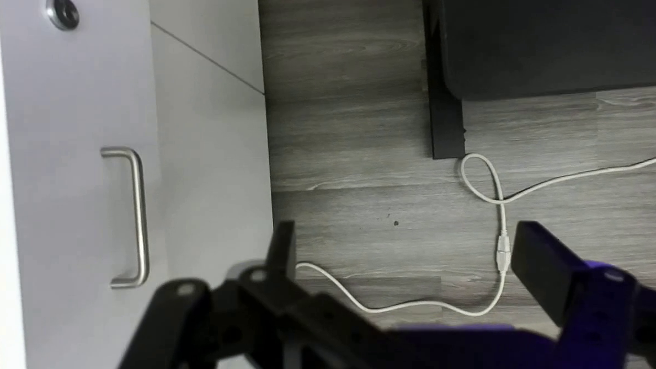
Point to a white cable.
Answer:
(504, 253)

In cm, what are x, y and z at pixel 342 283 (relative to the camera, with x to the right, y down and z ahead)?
(3.7, 25.6, 104.4)

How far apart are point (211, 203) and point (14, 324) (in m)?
0.395

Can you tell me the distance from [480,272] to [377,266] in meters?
0.252

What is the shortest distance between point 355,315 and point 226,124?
66.0cm

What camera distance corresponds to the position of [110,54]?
1.080 feet

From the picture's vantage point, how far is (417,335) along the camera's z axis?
91mm

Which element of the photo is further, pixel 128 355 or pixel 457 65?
pixel 457 65

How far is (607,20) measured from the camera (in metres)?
0.253

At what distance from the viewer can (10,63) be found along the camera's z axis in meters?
0.240

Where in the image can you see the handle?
(140, 222)

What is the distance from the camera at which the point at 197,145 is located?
1.941 feet

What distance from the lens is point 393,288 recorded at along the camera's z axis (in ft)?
3.387

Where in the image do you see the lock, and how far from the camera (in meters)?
[63,13], 0.278 meters

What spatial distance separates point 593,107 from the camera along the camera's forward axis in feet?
3.137

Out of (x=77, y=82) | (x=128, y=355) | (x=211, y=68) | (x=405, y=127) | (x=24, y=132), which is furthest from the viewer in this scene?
(x=405, y=127)

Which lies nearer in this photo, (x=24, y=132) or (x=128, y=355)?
(x=128, y=355)

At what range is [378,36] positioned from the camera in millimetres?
1011

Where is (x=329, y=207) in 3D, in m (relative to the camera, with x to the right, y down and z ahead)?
(0.004, 0.058, 1.035)

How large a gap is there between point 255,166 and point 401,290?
0.486 m
